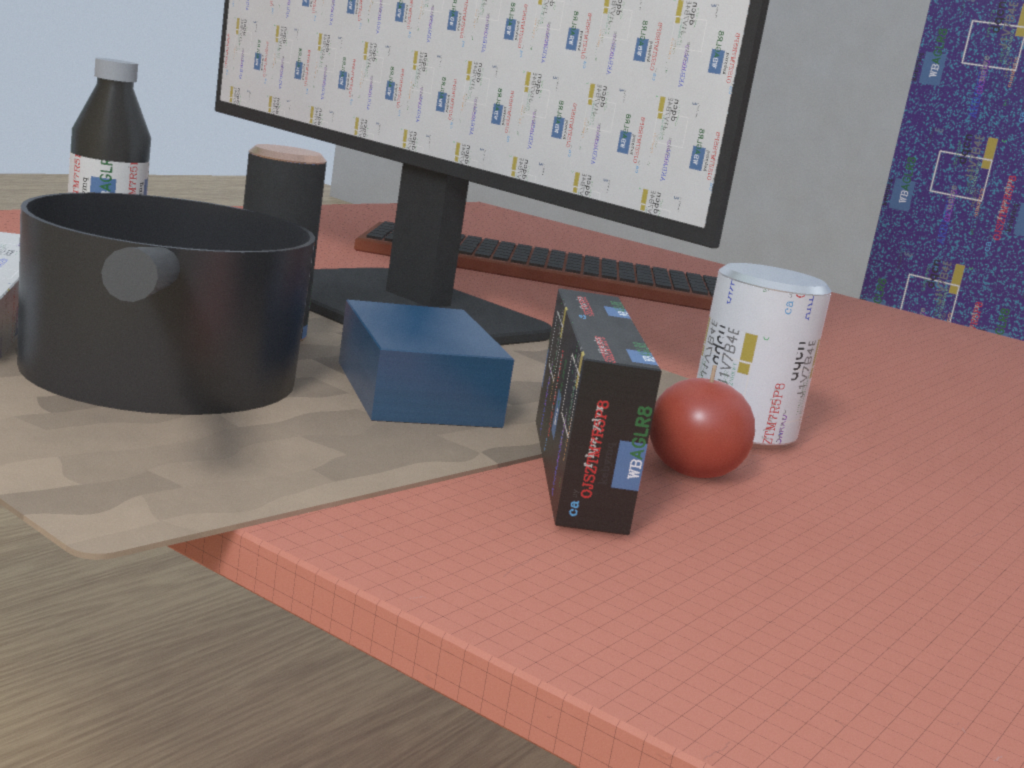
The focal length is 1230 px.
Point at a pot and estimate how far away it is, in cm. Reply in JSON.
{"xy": [171, 333], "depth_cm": 67.3}
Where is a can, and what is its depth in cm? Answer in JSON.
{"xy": [766, 343], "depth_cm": 78.3}
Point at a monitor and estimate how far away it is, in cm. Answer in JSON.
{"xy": [503, 116], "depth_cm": 91.9}
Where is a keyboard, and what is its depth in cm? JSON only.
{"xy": [565, 269], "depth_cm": 126.6}
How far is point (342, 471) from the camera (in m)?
0.65
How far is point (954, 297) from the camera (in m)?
1.50
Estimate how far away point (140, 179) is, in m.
0.91
